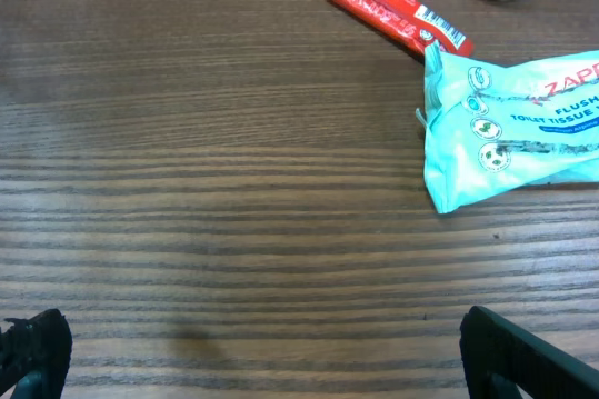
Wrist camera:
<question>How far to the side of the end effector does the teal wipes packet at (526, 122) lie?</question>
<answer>Right: 12.3 centimetres</answer>
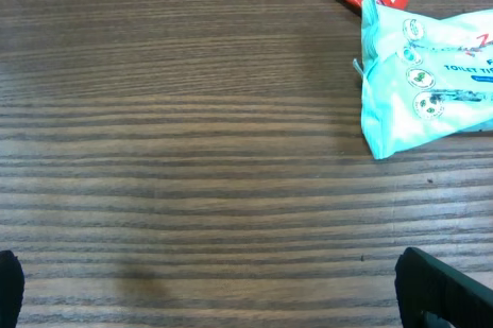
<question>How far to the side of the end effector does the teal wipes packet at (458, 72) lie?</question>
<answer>Right: 12.3 centimetres</answer>
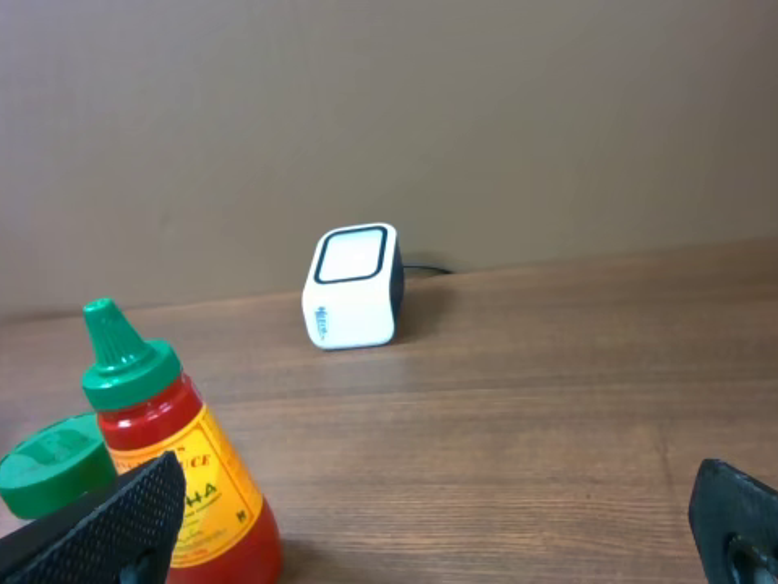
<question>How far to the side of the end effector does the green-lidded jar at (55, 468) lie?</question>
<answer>Left: 21.6 centimetres</answer>
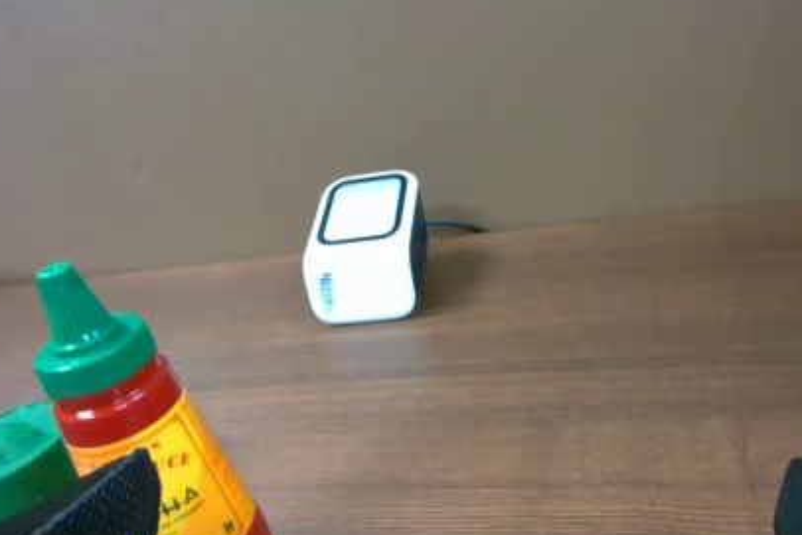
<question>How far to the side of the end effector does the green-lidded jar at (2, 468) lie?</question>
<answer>Left: 21.6 centimetres</answer>
